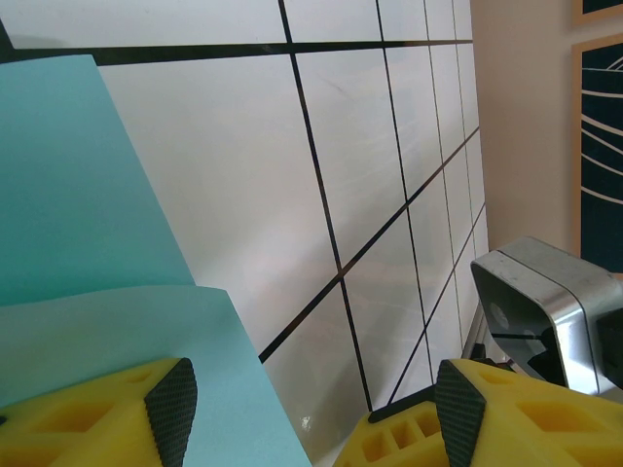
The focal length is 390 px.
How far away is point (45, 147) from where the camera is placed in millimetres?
78

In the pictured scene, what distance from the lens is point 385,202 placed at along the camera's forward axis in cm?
22.9

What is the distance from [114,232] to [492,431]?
0.292ft

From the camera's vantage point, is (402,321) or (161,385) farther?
(402,321)

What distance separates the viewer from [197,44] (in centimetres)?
11.2

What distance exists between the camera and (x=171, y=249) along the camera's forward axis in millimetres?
104

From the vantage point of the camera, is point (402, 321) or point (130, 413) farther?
point (402, 321)

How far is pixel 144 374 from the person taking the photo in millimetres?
81

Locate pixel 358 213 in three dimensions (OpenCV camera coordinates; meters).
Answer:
(0.025, -0.011, 0.199)

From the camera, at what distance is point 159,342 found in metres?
0.094

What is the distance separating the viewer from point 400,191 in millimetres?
250

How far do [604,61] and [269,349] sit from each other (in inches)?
21.27

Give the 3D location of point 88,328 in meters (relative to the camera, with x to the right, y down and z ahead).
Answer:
(-0.047, 0.020, 0.080)

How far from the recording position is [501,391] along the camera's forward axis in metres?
0.072

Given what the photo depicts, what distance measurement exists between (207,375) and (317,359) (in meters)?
0.067

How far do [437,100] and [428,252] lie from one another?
0.426 ft

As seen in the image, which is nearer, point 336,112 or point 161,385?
point 161,385

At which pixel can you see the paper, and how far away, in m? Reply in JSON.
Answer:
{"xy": [78, 195], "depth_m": 0.083}
